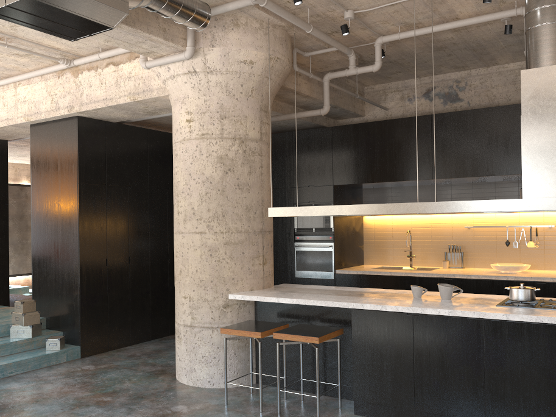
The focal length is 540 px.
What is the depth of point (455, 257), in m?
7.719
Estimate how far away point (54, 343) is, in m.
6.526
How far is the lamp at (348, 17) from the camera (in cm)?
552.5
